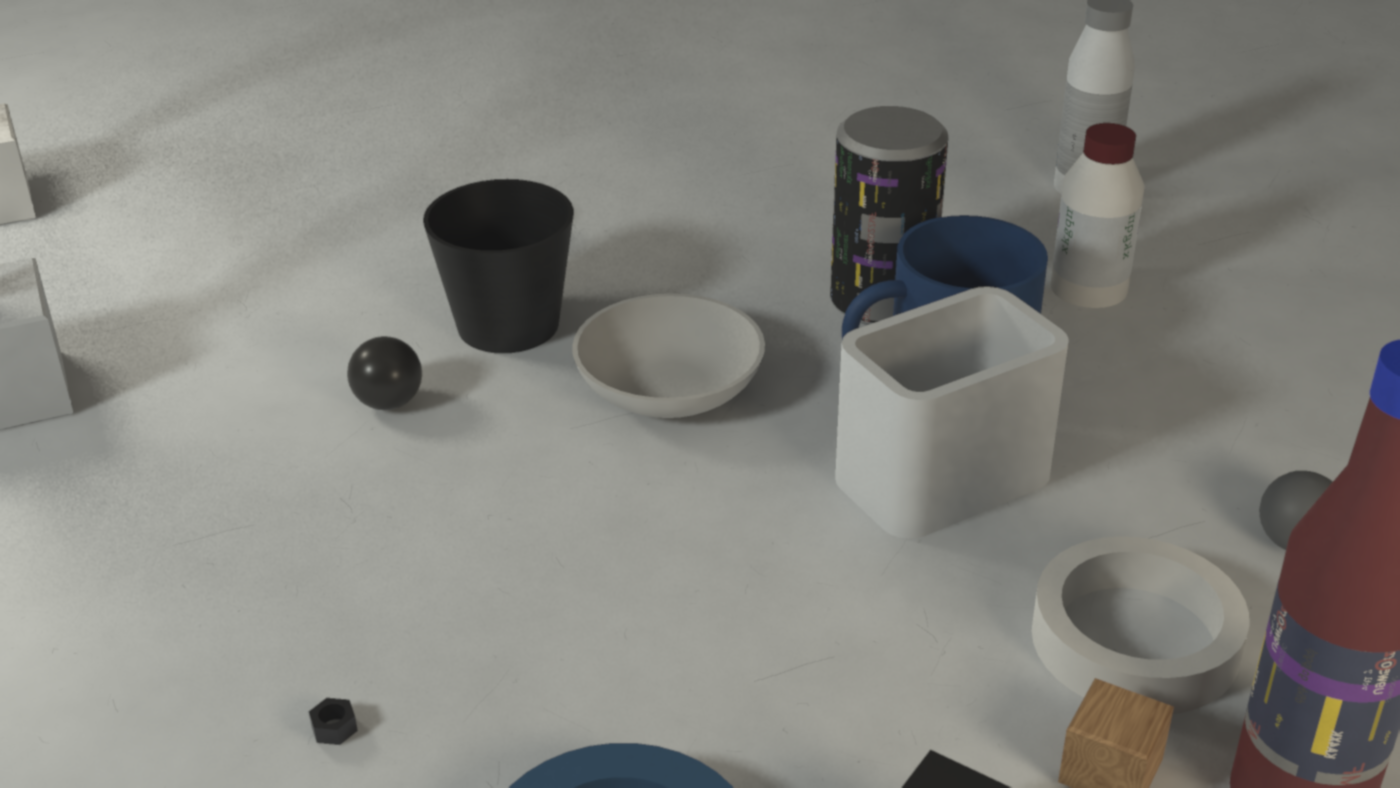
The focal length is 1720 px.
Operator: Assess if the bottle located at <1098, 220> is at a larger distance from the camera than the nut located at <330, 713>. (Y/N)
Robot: Y
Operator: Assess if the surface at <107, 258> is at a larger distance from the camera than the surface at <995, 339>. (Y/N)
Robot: Y
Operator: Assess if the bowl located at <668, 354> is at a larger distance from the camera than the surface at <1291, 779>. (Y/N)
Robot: Y
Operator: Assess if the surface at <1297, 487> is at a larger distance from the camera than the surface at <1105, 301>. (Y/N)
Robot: N
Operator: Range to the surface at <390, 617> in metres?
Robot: About 0.856 m from the camera.
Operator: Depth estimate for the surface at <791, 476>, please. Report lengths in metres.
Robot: Maybe 0.945 m.
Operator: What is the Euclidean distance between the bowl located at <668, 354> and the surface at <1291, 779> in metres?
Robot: Estimated: 0.454 m.
